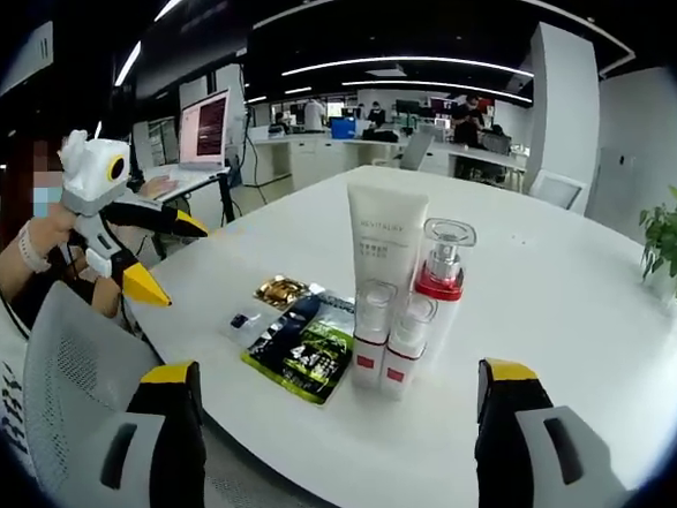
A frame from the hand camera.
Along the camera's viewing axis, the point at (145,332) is 275 mm out.
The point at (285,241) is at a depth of 509 mm.
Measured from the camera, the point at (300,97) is 4947 mm away.
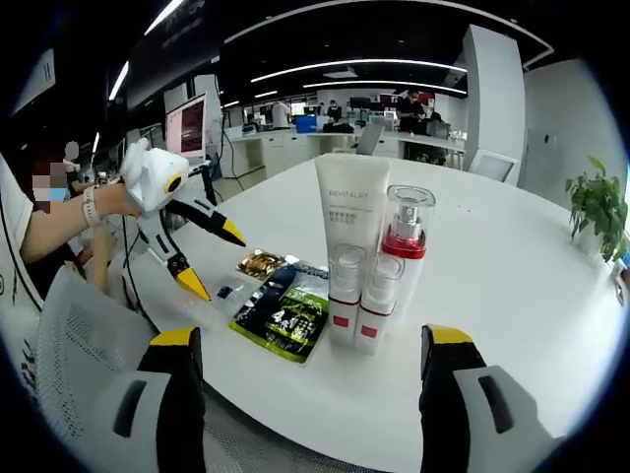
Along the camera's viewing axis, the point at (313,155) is 2685 mm out.
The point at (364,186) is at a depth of 151 mm.
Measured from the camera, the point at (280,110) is 3806 mm away.
